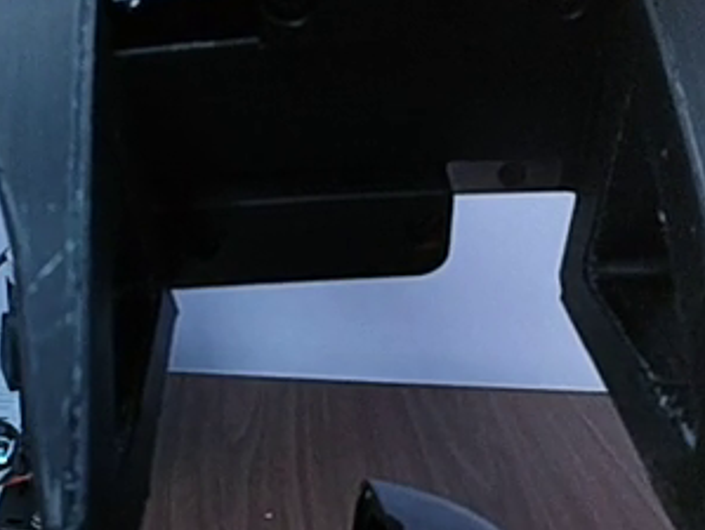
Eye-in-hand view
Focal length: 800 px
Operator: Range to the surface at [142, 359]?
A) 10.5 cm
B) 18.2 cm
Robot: A
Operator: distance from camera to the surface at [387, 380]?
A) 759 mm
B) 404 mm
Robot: A
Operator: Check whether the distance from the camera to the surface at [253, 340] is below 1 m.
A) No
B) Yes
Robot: B
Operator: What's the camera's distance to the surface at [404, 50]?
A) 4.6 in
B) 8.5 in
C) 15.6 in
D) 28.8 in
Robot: A
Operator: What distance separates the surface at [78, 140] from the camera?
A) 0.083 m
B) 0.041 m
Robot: A
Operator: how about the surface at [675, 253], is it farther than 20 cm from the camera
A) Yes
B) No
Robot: B
